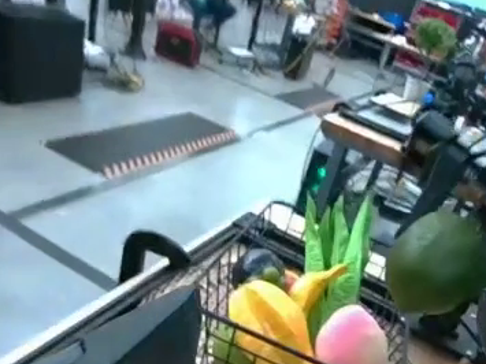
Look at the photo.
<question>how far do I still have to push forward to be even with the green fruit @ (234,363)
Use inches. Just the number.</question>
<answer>12.1</answer>
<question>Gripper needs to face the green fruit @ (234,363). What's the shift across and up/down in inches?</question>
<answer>3.6 left, then 9.6 down</answer>
